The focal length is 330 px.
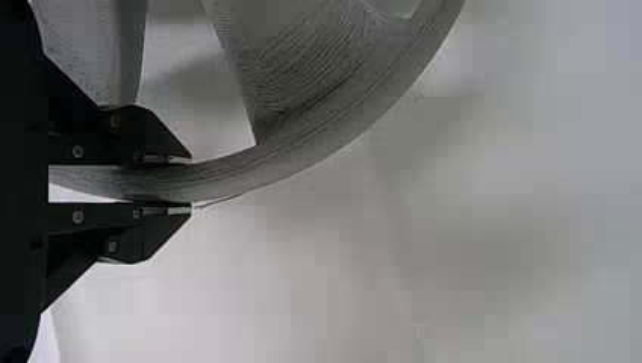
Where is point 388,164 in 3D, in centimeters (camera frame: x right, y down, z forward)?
(4.8, -1.5, 23.8)

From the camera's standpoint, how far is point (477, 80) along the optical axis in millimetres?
243

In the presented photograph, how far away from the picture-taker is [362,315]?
0.227 metres

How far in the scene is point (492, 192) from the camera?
233 millimetres

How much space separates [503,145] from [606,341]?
5.90 inches

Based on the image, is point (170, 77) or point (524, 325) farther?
point (170, 77)

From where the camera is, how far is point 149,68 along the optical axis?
24.7cm

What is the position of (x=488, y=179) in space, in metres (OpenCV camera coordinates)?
(0.119, -0.004, 0.234)

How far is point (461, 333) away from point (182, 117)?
255mm

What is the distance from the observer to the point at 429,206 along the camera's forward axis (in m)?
0.234

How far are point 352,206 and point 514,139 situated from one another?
5.03 inches

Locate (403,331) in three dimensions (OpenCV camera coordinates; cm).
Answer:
(5.6, 10.2, 22.5)

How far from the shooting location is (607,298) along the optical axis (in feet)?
0.736

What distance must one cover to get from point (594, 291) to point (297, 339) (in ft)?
0.687

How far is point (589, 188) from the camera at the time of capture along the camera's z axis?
232 millimetres

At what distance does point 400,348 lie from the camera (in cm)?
22.4

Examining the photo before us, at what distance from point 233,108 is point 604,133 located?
10.73 inches

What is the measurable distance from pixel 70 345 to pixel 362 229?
0.748 ft

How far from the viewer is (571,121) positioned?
237 millimetres
